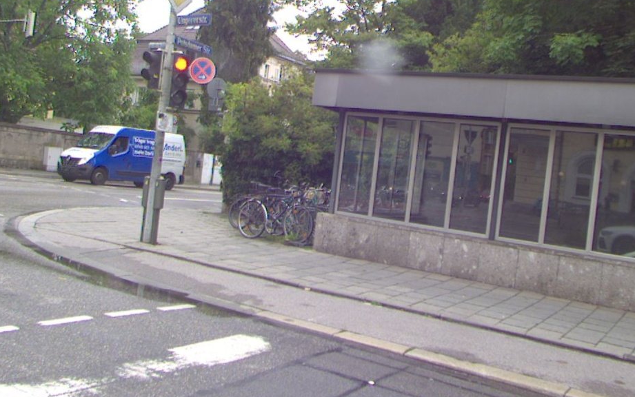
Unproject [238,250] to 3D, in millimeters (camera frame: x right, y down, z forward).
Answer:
(-1288, 829, 11304)

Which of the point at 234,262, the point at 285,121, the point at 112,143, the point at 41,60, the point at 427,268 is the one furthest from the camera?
the point at 41,60

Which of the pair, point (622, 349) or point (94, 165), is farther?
point (94, 165)

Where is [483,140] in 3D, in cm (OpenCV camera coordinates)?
(359, -120, 1453)

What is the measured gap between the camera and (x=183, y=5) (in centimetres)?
1111

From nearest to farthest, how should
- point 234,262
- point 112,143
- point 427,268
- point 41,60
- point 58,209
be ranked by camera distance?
point 234,262 < point 427,268 < point 58,209 < point 112,143 < point 41,60

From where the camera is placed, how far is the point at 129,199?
21.6 meters

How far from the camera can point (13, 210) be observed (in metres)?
14.2

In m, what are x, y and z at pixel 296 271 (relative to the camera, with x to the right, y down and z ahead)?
(-0.30, 1.01, 9.91)

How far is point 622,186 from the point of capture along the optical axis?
13.0 meters

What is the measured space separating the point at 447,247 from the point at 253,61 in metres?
39.0

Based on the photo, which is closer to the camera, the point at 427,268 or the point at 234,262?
the point at 234,262

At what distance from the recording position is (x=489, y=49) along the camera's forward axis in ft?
45.7

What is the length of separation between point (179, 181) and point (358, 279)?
71.9 feet

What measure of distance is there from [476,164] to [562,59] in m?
3.42

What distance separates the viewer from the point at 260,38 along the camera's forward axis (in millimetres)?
48396

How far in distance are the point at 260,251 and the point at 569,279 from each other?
491cm

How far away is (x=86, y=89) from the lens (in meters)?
32.0

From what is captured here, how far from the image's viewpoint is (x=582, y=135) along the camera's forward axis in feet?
39.0

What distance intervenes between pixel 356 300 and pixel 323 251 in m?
3.50

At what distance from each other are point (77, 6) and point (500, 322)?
2914cm

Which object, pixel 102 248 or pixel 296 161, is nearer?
pixel 102 248

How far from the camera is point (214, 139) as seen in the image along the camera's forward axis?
46279 mm
